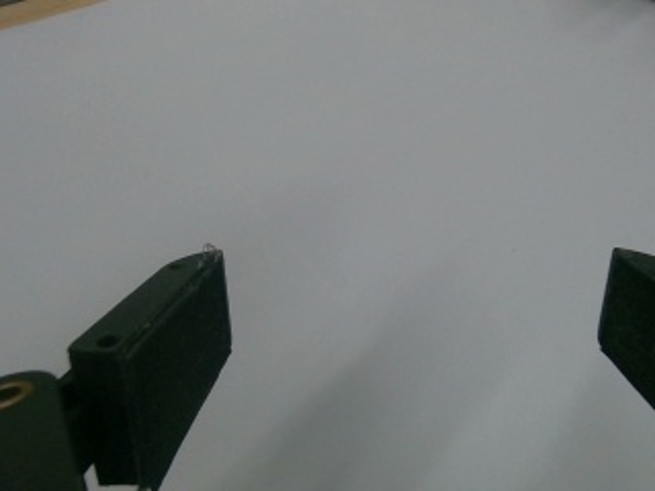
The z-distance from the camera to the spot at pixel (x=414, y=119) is 10 inches.
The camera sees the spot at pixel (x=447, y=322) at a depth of 7 inches.
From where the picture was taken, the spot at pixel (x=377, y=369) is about 6 inches away.
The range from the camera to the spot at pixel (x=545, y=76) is 11 inches.
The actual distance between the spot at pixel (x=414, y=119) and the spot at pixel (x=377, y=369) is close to 6 inches.
